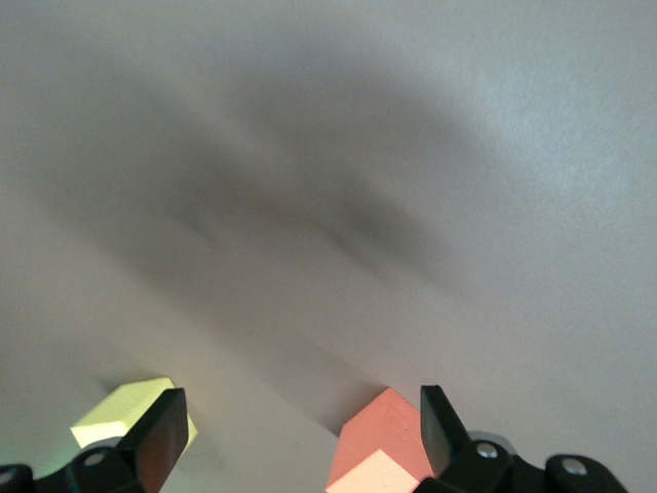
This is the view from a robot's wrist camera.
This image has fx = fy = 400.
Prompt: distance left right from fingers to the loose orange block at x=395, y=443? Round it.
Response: right by 6 cm

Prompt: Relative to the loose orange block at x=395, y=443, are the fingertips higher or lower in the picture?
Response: higher

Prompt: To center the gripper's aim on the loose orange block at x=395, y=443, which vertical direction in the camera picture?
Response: down

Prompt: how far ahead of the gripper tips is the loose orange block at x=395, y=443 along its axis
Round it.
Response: 9 cm

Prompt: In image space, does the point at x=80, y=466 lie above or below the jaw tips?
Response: below

